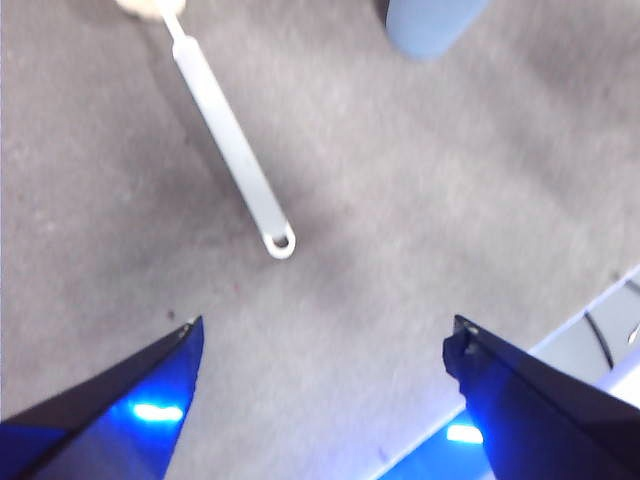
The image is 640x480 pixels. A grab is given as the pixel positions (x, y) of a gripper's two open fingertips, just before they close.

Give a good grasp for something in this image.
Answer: [[169, 86], [224, 67]]

